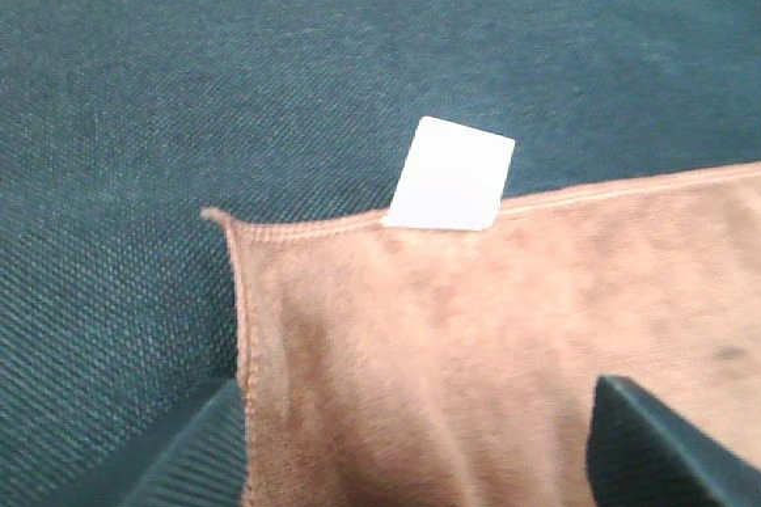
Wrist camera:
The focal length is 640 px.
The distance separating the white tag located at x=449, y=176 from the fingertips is 0.099 metres.
